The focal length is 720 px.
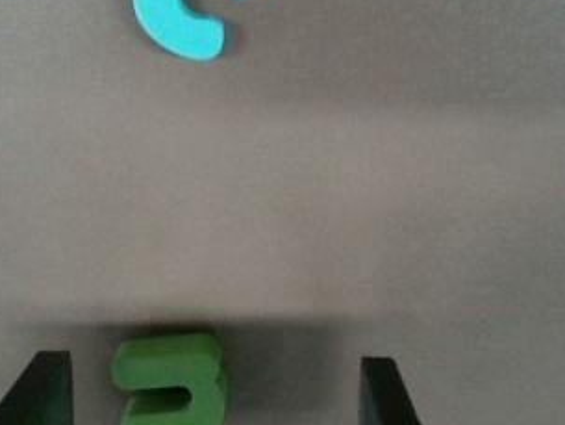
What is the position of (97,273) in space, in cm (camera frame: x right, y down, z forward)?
(-4.2, 1.4, 16.3)

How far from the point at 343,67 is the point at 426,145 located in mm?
25

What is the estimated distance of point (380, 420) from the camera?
0.447ft

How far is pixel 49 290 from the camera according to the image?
164 millimetres

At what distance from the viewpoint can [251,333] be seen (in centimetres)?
16.9

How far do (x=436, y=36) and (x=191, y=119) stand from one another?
0.177ft

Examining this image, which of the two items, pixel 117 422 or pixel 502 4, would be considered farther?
pixel 117 422

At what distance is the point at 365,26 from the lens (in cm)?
14.6

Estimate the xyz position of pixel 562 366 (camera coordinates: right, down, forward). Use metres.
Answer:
(0.065, 0.035, 0.174)

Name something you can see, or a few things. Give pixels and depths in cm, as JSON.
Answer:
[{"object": "small green letter", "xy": [167, 385], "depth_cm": 16.3}]

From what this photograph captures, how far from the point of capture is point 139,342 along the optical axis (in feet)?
0.55

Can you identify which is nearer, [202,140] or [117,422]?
[202,140]

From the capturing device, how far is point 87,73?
14.7 cm

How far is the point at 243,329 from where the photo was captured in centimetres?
16.9

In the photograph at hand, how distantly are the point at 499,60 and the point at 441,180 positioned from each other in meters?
0.03

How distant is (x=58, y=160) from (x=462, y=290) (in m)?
0.09

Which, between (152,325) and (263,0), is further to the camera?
(152,325)

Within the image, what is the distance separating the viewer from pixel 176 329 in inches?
6.62
